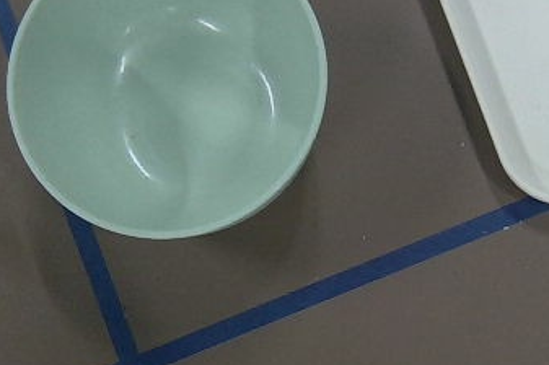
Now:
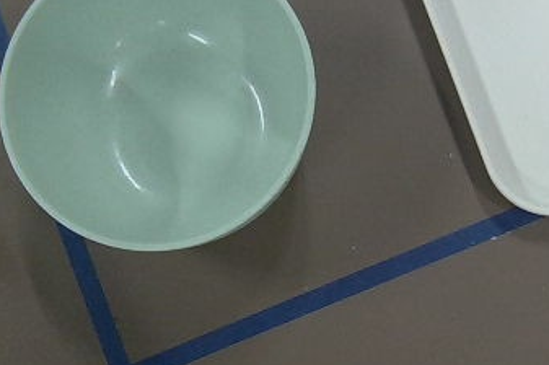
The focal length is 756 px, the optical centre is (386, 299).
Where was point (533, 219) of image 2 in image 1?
[546, 208]
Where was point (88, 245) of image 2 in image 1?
[97, 232]
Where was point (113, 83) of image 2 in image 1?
[122, 69]
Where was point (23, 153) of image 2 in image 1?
[33, 139]
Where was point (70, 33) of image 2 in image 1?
[81, 18]
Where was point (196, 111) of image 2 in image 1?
[206, 98]
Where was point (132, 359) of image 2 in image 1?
[141, 348]
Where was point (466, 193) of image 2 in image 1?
[479, 182]
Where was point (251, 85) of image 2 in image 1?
[262, 72]
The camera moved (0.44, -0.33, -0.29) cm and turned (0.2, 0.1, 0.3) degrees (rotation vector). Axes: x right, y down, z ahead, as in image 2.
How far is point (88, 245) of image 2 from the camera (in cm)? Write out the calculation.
In image 1: (97, 232)
Lens distortion: small
Corrected for the turn = (97, 232) rotated by (-0.2, -0.1, -0.3) degrees = (95, 236)
Parallax in y = 236 − 245 = -9 px, too small to triangulate
Depth ≈ 37.0 cm
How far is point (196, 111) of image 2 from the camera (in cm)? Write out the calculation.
In image 1: (206, 98)
Lens distortion: small
Corrected for the turn = (206, 98) rotated by (-0.2, -0.1, -0.3) degrees = (204, 102)
Parallax in y = 102 − 111 = -9 px, too small to triangulate
Depth ≈ 36.3 cm
